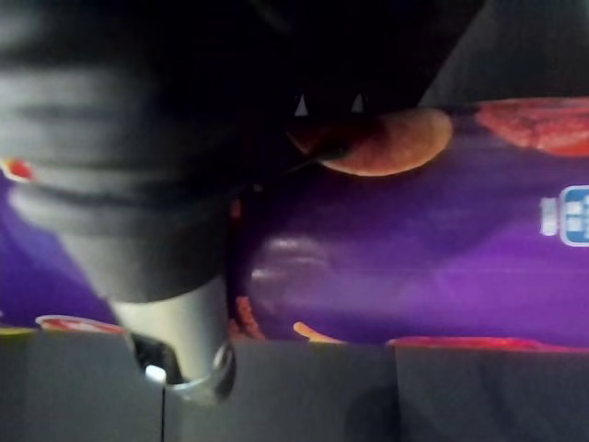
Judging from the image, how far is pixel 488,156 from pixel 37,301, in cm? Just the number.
13.7

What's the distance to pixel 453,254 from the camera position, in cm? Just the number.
6.5

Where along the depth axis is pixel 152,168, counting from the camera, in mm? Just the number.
50

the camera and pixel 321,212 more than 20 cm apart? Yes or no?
No

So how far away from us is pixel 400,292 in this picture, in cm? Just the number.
6.8

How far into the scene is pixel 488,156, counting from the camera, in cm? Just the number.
6.5

